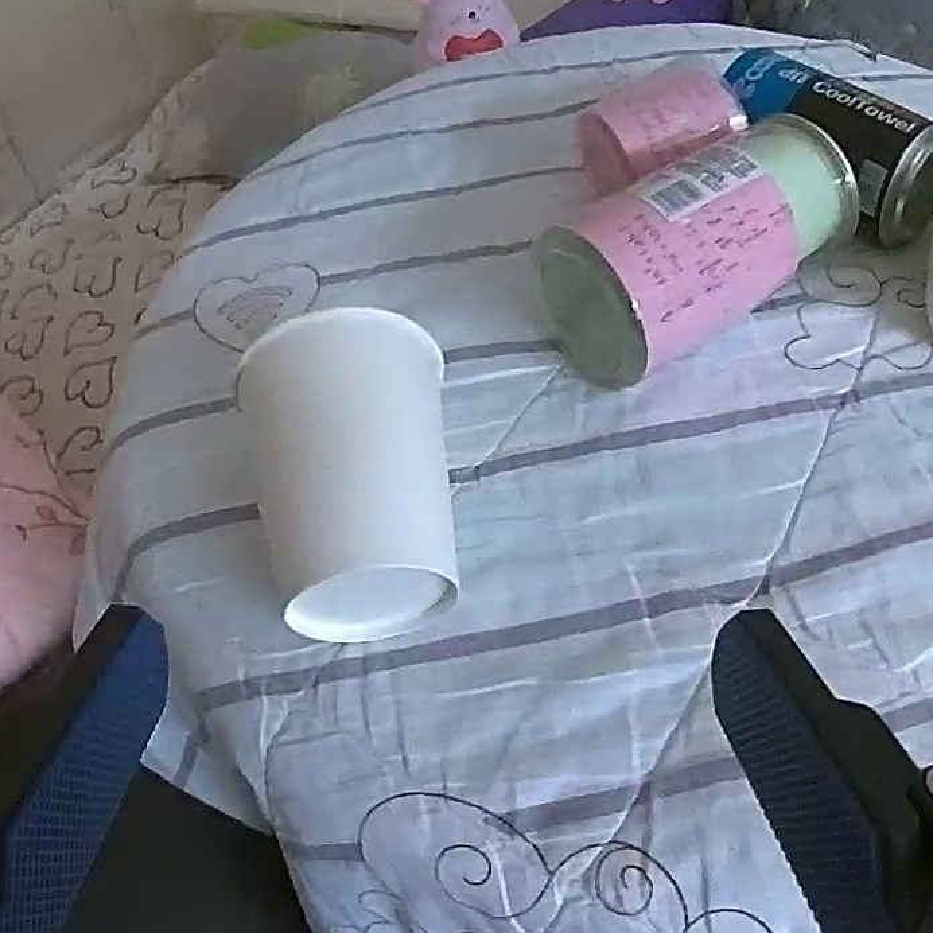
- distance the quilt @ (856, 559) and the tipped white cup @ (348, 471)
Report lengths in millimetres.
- Straight line: 163 millimetres.
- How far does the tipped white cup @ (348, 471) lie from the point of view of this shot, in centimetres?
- 23.9 centimetres, roughly.
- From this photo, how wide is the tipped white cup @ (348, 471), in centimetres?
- 5.9 centimetres
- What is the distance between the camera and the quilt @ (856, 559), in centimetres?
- Around 24.0 centimetres.
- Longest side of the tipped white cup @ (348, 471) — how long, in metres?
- Approximately 0.106 metres.
